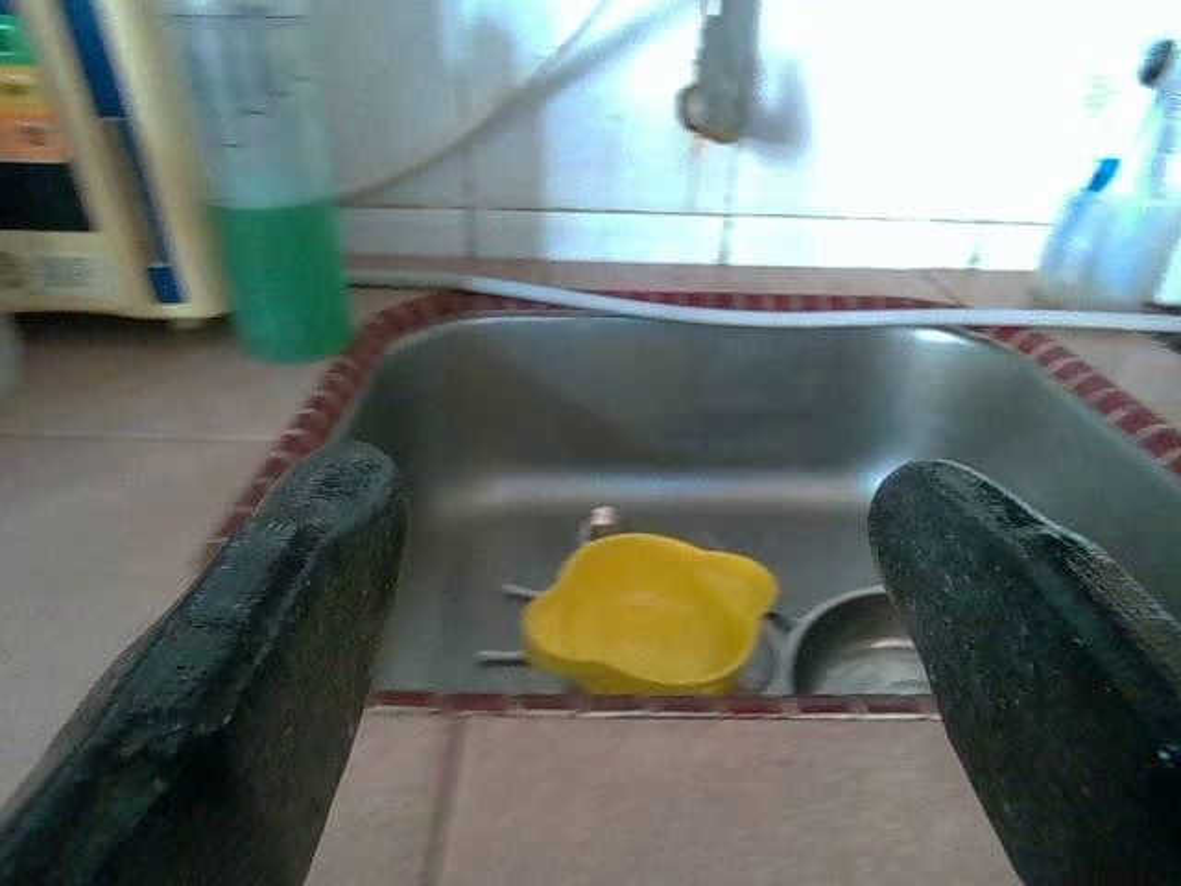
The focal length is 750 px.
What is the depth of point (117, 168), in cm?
34.5
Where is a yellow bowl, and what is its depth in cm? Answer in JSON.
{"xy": [648, 611], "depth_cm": 39.8}
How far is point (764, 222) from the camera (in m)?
0.54
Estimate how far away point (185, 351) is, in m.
0.39
